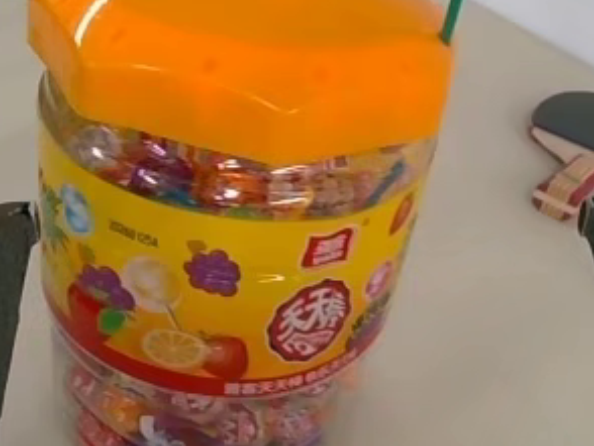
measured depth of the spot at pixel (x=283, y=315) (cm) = 26.3
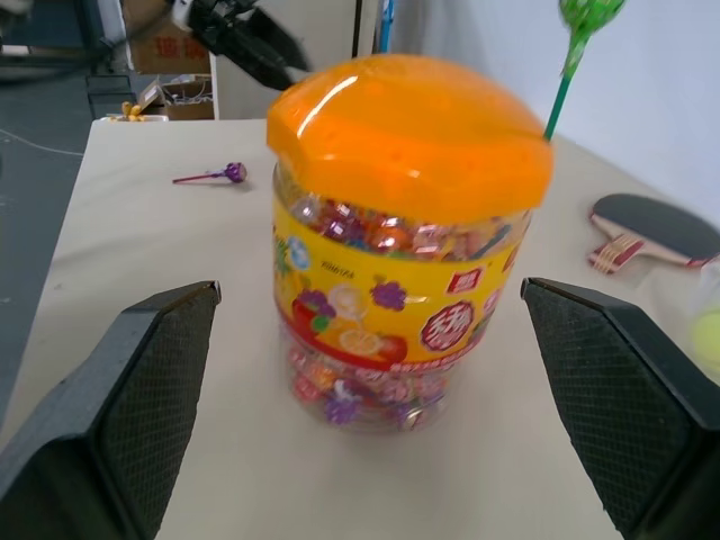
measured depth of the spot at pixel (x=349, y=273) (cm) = 21.5
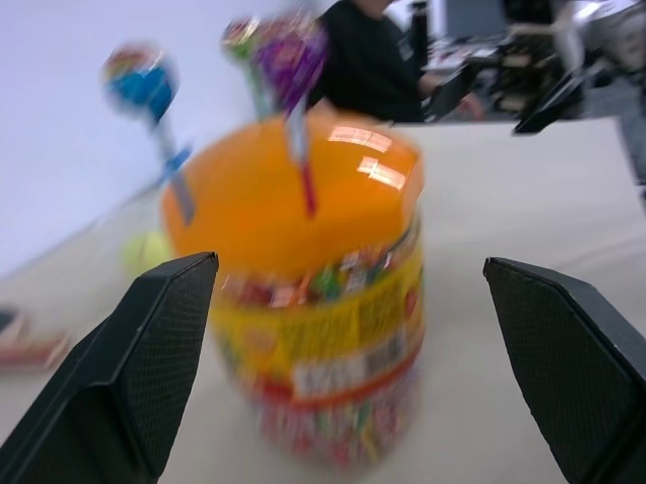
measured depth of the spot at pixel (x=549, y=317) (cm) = 7.5
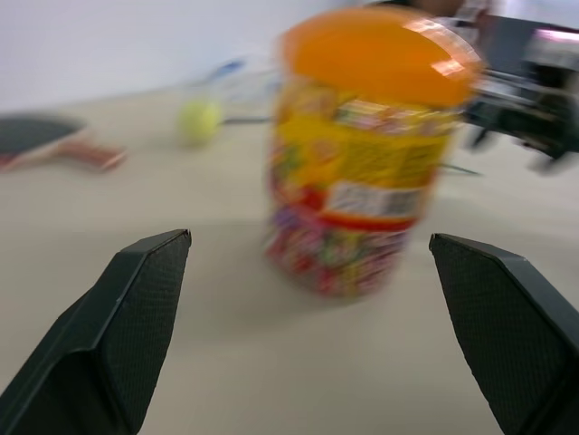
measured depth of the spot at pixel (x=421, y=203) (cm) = 23.9
